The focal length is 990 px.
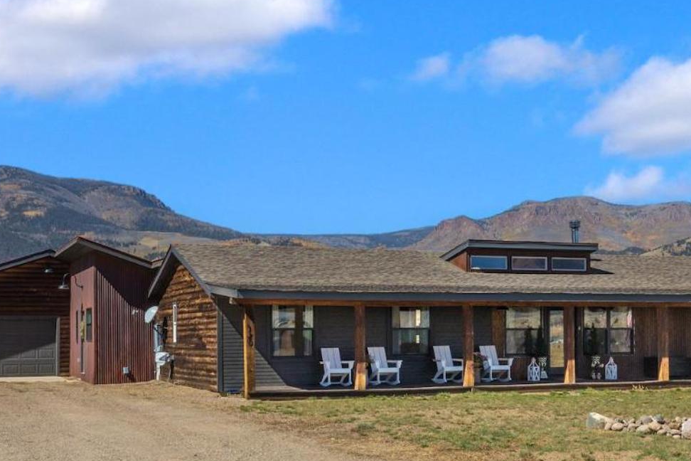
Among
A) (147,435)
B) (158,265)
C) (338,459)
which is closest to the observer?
(338,459)

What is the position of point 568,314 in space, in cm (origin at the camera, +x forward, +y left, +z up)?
(2599, -592, -223)

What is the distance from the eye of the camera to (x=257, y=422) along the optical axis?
17.1 meters

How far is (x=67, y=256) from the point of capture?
31.4 m

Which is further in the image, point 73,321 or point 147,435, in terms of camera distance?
point 73,321

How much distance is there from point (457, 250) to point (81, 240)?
1084cm

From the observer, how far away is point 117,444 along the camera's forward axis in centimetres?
1391

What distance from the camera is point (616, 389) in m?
24.6

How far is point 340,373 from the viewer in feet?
76.8

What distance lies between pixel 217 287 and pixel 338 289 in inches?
108

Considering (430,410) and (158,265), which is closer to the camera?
(430,410)

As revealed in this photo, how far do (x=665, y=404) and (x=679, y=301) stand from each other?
6.75 m

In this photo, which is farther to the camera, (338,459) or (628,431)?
(628,431)

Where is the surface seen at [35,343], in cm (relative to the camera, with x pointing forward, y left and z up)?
(3197, 990, -363)

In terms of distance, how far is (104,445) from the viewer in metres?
13.7

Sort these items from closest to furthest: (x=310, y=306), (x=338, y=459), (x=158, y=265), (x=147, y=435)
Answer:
(x=338, y=459), (x=147, y=435), (x=310, y=306), (x=158, y=265)

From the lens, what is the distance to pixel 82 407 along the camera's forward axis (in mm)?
20239

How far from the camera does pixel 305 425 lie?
16.7 m

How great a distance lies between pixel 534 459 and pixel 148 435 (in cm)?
610

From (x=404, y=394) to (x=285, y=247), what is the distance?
826cm

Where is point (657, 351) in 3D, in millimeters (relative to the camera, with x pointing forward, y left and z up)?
(27442, -8787, -3402)

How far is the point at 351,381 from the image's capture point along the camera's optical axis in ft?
78.1

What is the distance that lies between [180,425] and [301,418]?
2.36 m
